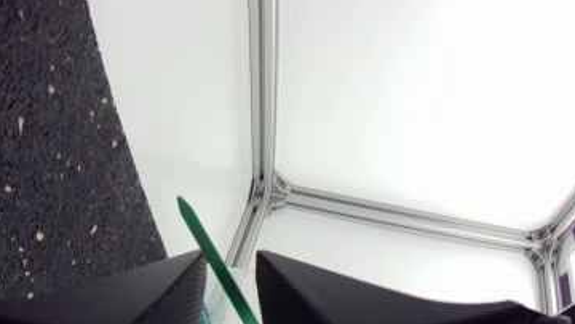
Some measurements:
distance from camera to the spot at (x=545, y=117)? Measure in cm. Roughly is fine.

56 cm.

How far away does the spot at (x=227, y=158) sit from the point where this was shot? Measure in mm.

552 mm.

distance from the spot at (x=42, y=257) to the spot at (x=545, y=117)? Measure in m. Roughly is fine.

0.75 m.

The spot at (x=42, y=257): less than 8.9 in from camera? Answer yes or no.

Yes.

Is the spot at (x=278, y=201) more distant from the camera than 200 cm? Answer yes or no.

No.

